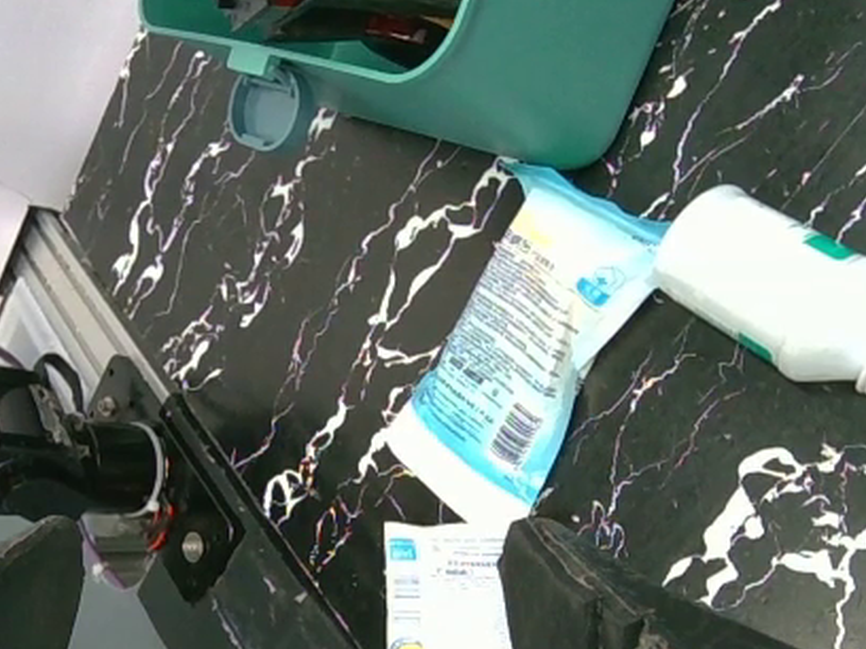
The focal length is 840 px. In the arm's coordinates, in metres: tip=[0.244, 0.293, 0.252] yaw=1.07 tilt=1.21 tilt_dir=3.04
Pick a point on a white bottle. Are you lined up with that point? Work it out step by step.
White bottle: pixel (818, 308)
Going straight down, the gripper lands at: (745, 552)
Gap right in the picture ≈ 0.043 m
Gap up in the picture ≈ 0.076 m
Picture right, in the arm's axes = (cos(yaw), sin(yaw)) = (cos(1.07), sin(1.07)) = (0.480, 0.877)
Picture up, in the arm's axes = (-sin(yaw), cos(yaw)) = (-0.877, 0.480)
Move = gap right × picture right + gap up × picture up = 0.043 × (0.480, 0.877) + 0.076 × (-0.877, 0.480) = (-0.046, 0.074) m
Target = tip + move = (0.244, 0.293) + (-0.046, 0.074) = (0.198, 0.367) m
Length of the move = √((-0.046)² + 0.074²) = 0.087 m
Lined up (within 0.02 m)? 0.087 ≥ 0.02, so no
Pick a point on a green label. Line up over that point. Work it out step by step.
Green label: pixel (818, 240)
Going straight down, the gripper lands at: (745, 552)
Gap right in the picture ≈ 0.044 m
Gap up in the picture ≈ 0.101 m
Picture right, in the arm's axes = (cos(yaw), sin(yaw)) = (cos(1.07), sin(1.07)) = (0.480, 0.877)
Picture up, in the arm's axes = (-sin(yaw), cos(yaw)) = (-0.877, 0.480)
Move = gap right × picture right + gap up × picture up = 0.044 × (0.480, 0.877) + 0.101 × (-0.877, 0.480) = (-0.067, 0.087) m
Target = tip + move = (0.244, 0.293) + (-0.067, 0.087) = (0.177, 0.380) m
Length of the move = √((-0.067)² + 0.087²) = 0.110 m
Lined up before the move (within 0.02 m)? 0.110 ≥ 0.02, so no
